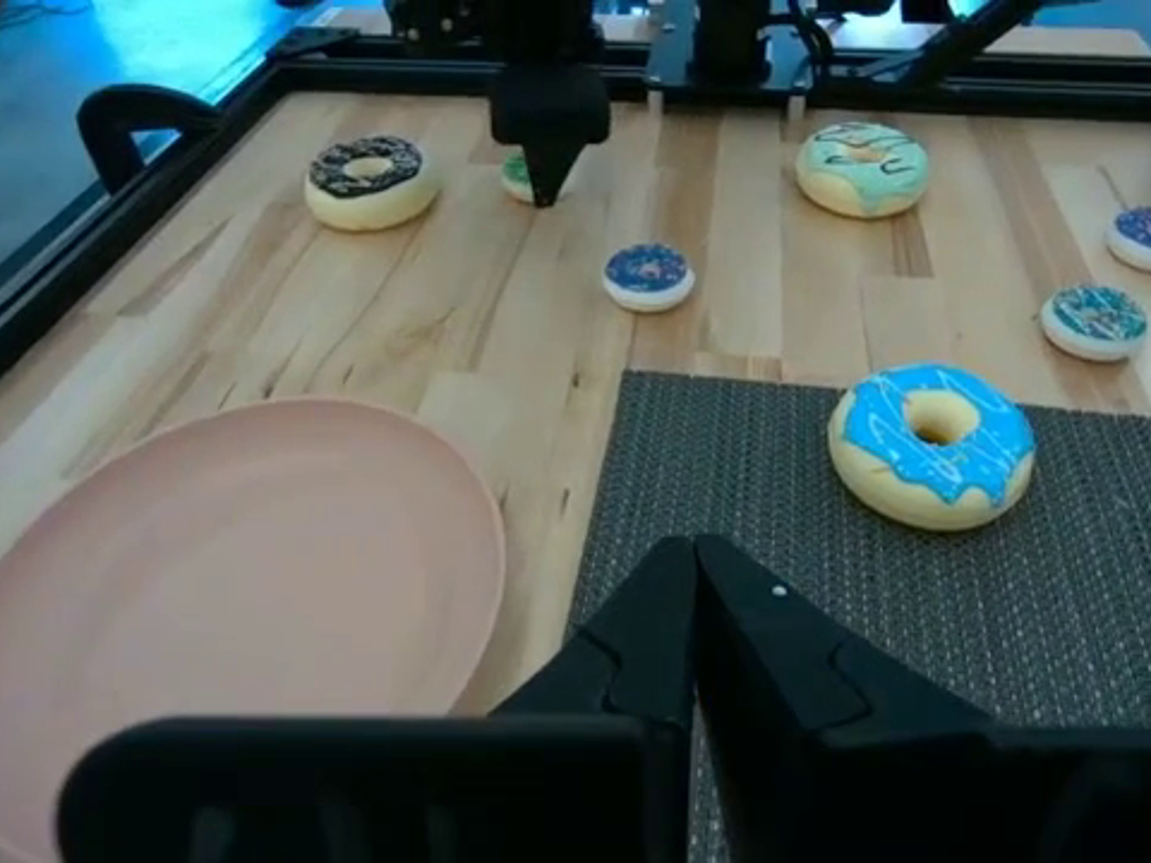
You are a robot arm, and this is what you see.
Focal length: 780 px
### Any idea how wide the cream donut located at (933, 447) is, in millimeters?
79 mm

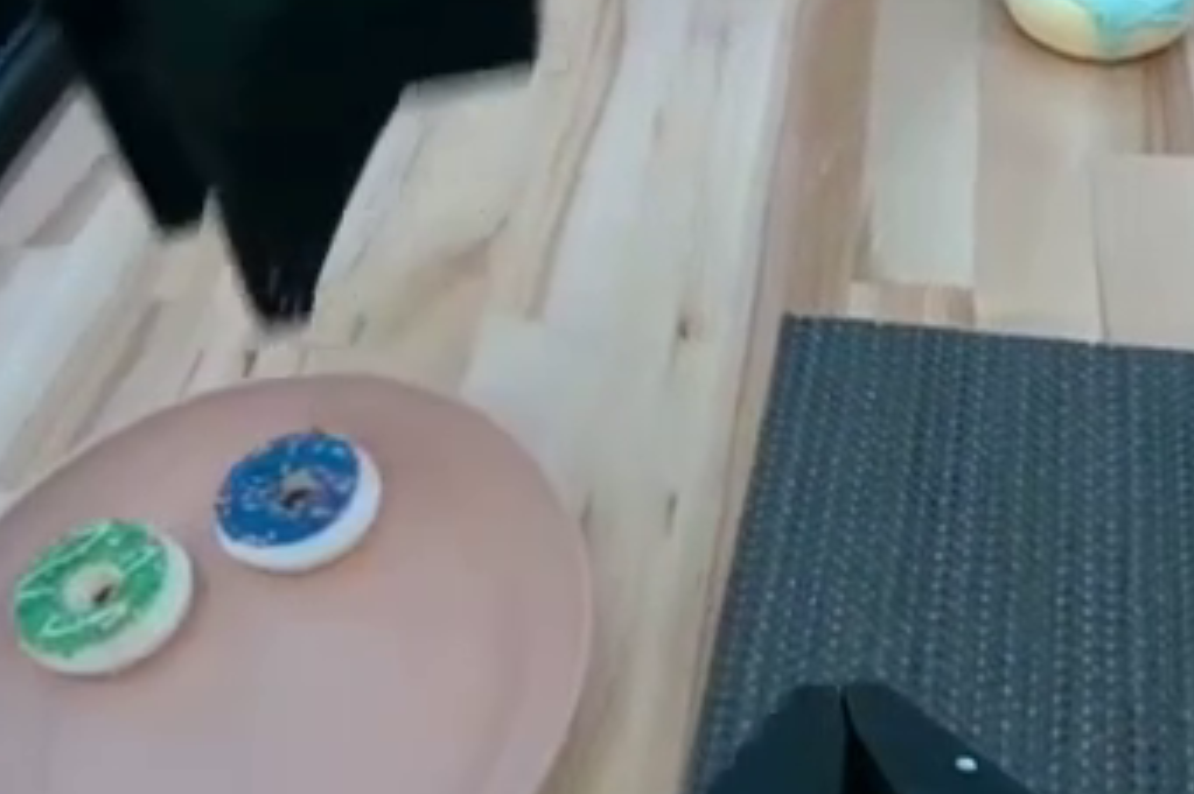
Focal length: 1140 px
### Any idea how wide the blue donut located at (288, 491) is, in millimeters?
46 mm

